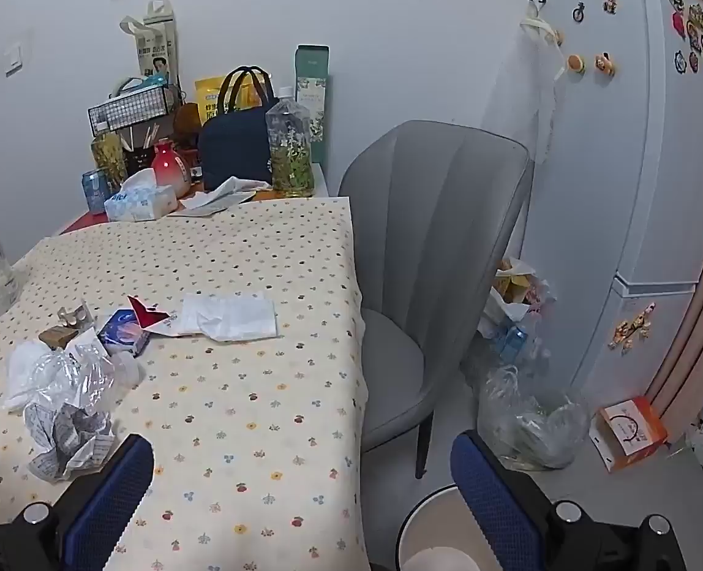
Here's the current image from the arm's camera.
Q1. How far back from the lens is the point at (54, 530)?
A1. I'd estimate 4.8 cm.

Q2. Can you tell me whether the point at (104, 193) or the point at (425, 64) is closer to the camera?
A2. The point at (104, 193), it seems.

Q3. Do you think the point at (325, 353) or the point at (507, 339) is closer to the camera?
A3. The point at (325, 353) sits closer.

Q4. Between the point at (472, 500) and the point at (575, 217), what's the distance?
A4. Somewhere around 112.0 cm.

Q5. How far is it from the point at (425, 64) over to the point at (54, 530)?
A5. Around 123.5 cm.

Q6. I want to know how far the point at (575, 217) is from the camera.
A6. The point at (575, 217) sits about 97.0 cm away.

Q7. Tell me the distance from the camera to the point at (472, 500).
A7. Approximately 8.9 cm.

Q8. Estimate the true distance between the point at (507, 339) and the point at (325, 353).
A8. Best guess: 86.5 cm.

